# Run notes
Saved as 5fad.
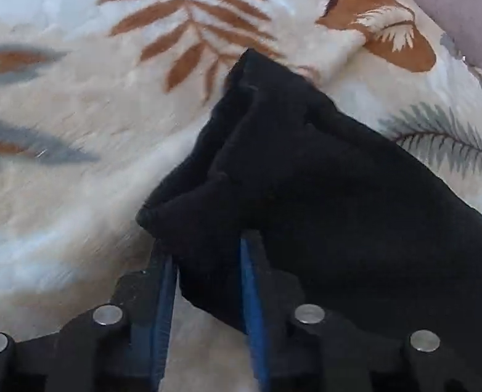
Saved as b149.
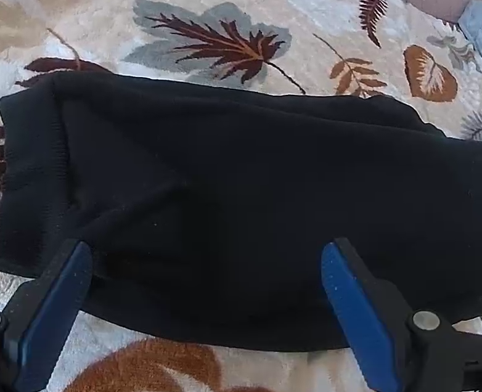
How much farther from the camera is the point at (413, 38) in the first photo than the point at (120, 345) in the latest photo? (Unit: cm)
16.5
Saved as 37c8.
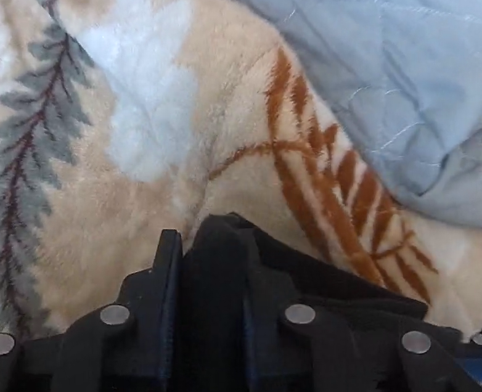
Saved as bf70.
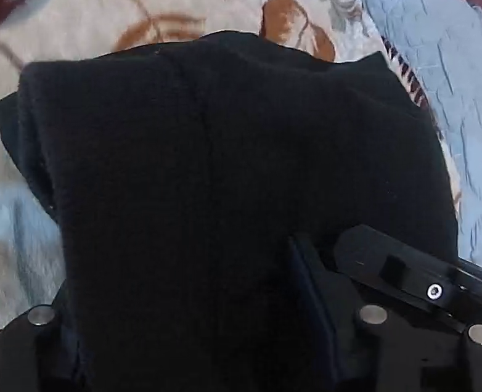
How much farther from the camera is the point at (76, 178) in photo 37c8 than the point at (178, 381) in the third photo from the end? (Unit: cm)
3.5
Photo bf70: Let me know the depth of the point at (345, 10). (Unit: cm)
49.9
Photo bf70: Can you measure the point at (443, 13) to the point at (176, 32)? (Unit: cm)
52.3
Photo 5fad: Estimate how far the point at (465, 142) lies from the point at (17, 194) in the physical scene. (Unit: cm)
34.8
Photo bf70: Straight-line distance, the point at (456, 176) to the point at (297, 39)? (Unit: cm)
24.0
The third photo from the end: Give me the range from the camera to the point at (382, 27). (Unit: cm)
46.4
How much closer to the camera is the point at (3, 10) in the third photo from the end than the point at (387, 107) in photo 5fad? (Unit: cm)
6.1
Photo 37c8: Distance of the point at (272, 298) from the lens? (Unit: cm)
9.0
